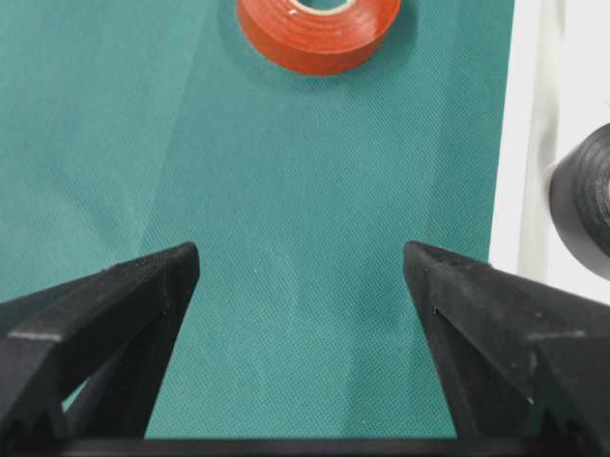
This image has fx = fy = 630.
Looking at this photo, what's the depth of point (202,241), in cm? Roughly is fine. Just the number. 26
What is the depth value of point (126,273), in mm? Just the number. 122
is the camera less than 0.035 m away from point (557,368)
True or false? false
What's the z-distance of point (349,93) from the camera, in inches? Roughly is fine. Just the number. 11
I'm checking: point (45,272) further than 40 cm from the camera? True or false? false
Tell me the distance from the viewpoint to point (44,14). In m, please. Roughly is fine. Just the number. 0.28
